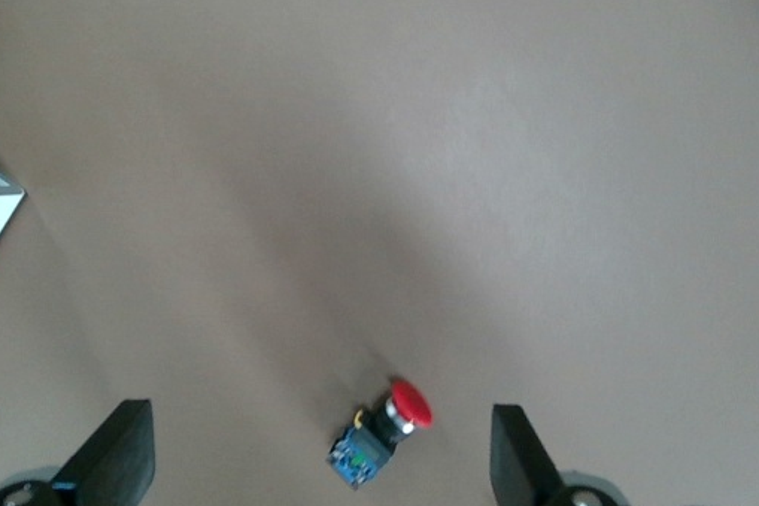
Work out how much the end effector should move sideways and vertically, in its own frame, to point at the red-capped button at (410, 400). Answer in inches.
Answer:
Shift 1.8in right and 4.3in down.
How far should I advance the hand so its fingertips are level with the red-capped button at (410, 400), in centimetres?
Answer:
24.5cm forward.
